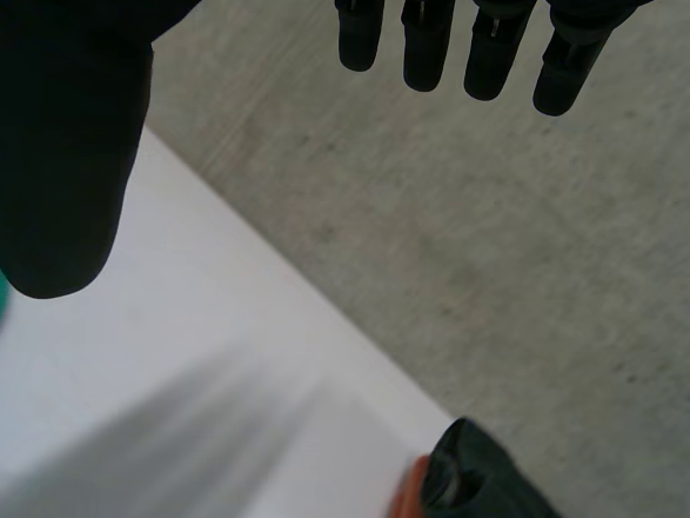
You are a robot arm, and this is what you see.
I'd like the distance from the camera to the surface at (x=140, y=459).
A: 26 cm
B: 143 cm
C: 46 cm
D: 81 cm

A

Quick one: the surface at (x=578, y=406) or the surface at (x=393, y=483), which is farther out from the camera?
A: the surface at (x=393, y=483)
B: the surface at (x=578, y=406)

B

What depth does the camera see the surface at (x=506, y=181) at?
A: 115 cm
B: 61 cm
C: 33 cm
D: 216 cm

B

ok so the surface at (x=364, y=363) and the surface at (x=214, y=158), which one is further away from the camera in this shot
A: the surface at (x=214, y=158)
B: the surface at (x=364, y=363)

A

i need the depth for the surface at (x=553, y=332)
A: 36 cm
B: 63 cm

B

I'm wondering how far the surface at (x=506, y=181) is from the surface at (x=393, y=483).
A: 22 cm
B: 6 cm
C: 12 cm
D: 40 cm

D

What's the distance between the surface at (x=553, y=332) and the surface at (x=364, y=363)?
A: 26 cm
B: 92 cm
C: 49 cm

A

